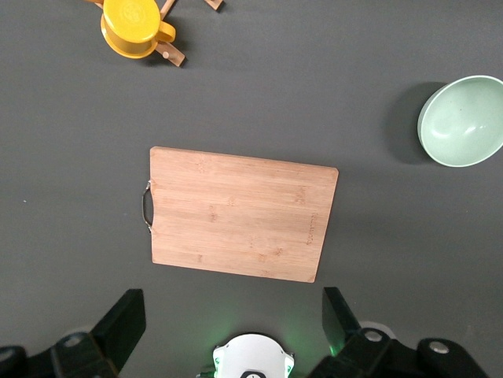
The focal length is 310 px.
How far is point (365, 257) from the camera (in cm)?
59.8
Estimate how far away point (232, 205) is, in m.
0.559
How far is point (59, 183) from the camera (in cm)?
57.4
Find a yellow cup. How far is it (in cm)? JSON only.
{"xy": [134, 29], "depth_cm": 37.9}
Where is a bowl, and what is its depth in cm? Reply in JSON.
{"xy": [460, 124], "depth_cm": 49.0}
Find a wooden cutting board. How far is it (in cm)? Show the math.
Position in the image: (233, 214)
Edge pixels: (153, 204), (326, 225)
Span in pixels = sqrt((326 - 153)^2 + (225 - 204)^2) = 174 px
Physical span ≈ 32.5 cm
Depth = focal length * physical span / span in pixels = 310 * 32.5 / 174 = 57.9 cm
